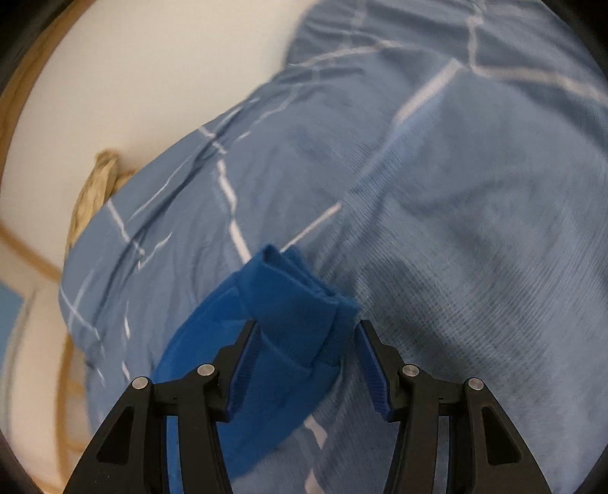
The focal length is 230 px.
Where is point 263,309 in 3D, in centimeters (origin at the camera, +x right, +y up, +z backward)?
(-2.5, -2.8, -13.1)

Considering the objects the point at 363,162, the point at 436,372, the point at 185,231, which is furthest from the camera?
the point at 185,231

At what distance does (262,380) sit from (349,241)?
10.0 cm

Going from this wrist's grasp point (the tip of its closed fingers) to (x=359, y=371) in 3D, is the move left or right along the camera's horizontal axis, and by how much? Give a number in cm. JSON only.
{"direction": "right", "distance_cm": 2.6}

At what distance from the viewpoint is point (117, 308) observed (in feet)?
1.452

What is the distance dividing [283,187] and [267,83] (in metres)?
0.599

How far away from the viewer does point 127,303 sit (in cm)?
35.6

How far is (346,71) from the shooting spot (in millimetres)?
256

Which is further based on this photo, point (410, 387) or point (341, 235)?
point (341, 235)

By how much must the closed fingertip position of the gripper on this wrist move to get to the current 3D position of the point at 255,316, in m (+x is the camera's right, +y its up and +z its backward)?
(-0.031, 0.004, -0.004)

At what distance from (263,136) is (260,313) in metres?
0.262

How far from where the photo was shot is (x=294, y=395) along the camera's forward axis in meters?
0.113

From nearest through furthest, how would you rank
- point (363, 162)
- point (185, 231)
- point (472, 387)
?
point (472, 387) < point (363, 162) < point (185, 231)

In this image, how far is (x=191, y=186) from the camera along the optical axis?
448 mm

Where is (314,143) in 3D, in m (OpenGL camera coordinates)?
(0.007, 0.120, -0.219)

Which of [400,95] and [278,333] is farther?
[400,95]

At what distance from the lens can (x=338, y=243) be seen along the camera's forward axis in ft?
0.511

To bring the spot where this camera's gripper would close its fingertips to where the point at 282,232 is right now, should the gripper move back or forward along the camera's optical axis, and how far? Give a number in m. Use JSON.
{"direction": "forward", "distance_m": 0.066}

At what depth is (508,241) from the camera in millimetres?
81

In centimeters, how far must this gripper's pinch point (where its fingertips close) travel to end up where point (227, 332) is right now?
5.7

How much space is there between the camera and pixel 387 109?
17.5 centimetres

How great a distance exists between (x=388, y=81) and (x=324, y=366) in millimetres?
279

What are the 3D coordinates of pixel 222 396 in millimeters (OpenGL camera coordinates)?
(-28, -45, -65)

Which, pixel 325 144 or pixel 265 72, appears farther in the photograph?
pixel 265 72

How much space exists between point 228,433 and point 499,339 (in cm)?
15.8

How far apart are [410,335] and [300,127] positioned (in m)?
0.251

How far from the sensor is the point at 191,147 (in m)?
0.529
